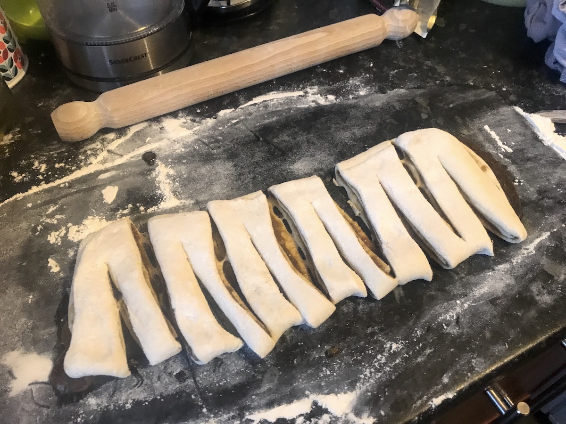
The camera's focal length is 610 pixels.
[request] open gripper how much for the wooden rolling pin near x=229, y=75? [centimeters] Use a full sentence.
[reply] The estimated width of the wooden rolling pin near x=229, y=75 is 3.7 cm.
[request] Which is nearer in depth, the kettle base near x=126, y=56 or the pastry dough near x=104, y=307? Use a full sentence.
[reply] In this photo, of the kettle base near x=126, y=56 and the pastry dough near x=104, y=307, the one closer to the camera is the pastry dough.
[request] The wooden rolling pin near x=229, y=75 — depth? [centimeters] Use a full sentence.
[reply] Looking through the camera, the wooden rolling pin near x=229, y=75 is about 67.1 cm away.
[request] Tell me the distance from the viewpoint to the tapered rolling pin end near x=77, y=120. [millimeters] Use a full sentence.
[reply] From the lens, the tapered rolling pin end near x=77, y=120 is about 628 mm away.
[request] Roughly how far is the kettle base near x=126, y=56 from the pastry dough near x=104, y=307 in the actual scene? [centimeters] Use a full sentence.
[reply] The Euclidean distance from the kettle base near x=126, y=56 to the pastry dough near x=104, y=307 measures 27.2 cm.
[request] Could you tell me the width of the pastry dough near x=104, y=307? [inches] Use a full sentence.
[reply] The pastry dough near x=104, y=307 has a width of 3.1 in.
